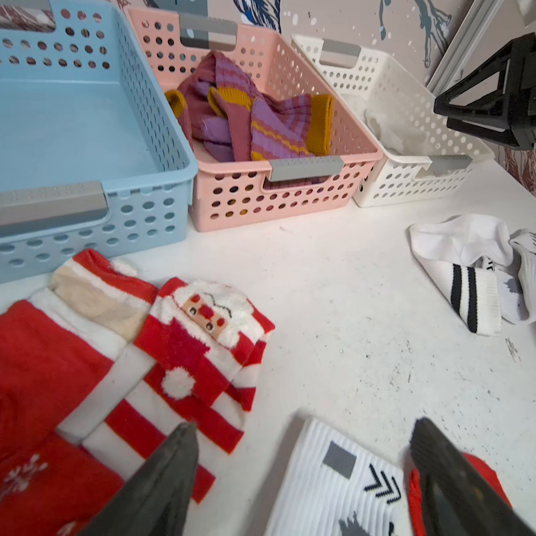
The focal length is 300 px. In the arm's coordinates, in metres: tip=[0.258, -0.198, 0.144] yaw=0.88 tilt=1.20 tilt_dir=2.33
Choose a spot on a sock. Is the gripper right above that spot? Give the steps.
Sock: at (343, 494)
Going straight down, the gripper lands at: (239, 485)
Error right in the picture ≈ 0.066 m
Error up in the picture ≈ -0.005 m
Picture right, in the arm's axes = (cos(yaw), sin(yaw)) = (cos(0.88), sin(0.88)) = (0.637, 0.771)
Picture up, in the arm's axes = (-sin(yaw), cos(yaw)) = (-0.771, 0.637)
Move = error right · picture right + error up · picture up = 0.066 · (0.637, 0.771) + (-0.005) · (-0.771, 0.637) = (0.046, 0.048) m
Target = tip + move = (0.258, -0.198) + (0.046, 0.048) = (0.304, -0.150) m
Distance to move = √(0.046² + 0.048²) = 0.066 m
Lined up (within 0.02 m)? 0.066 ≥ 0.02, so no
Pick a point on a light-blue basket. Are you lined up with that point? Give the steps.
Light-blue basket: at (33, 155)
Going straight down, the gripper lands at: (239, 485)
Error right in the picture ≈ -0.231 m
Error up in the picture ≈ 0.240 m
Picture right, in the arm's axes = (cos(yaw), sin(yaw)) = (cos(0.88), sin(0.88)) = (0.637, 0.771)
Picture up, in the arm's axes = (-sin(yaw), cos(yaw)) = (-0.771, 0.637)
Move = error right · picture right + error up · picture up = -0.231 · (0.637, 0.771) + 0.240 · (-0.771, 0.637) = (-0.332, -0.025) m
Target = tip + move = (0.258, -0.198) + (-0.332, -0.025) = (-0.074, -0.223) m
Distance to move = √((-0.332)² + (-0.025)²) = 0.333 m
Lined up (within 0.02 m)? 0.333 ≥ 0.02, so no
